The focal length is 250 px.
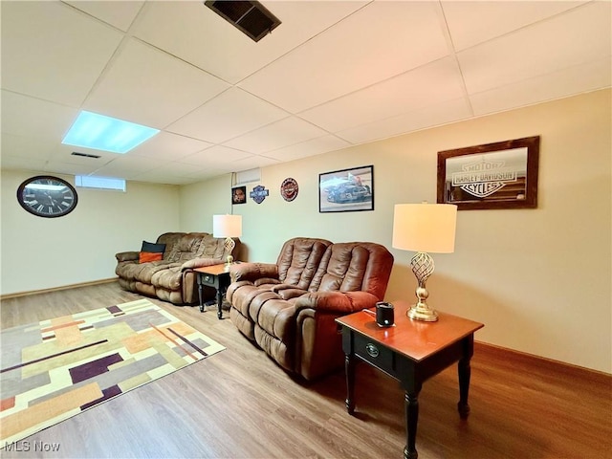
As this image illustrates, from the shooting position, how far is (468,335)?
1487 millimetres

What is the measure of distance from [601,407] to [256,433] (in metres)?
2.27

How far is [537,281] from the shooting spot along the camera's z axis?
207 centimetres

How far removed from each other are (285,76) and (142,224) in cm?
569

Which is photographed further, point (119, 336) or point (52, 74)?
point (119, 336)

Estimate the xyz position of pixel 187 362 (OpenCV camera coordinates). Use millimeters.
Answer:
(-1071, 1209, 2277)

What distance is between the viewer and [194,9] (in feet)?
3.64

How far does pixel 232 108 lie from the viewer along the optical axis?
210 centimetres

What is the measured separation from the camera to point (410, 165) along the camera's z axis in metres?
2.71

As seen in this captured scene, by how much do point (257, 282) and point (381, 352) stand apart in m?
1.92

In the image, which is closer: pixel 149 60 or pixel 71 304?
pixel 149 60

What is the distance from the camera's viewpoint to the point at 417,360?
118cm

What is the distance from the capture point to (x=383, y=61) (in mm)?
1499

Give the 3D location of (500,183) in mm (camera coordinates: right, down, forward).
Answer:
(1710, -407, 2207)

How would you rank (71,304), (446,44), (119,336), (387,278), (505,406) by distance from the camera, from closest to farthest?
(446,44), (505,406), (387,278), (119,336), (71,304)

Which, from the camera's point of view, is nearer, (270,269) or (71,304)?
(270,269)

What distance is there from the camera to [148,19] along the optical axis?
1.17m

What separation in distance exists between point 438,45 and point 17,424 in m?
3.42

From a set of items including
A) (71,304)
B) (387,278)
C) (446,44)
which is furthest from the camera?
(71,304)

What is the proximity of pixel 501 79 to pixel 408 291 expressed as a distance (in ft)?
6.55

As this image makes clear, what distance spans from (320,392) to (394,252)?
5.32 ft

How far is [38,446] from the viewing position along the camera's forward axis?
4.75 feet

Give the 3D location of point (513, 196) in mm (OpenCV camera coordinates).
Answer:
(1782, -284, 2162)
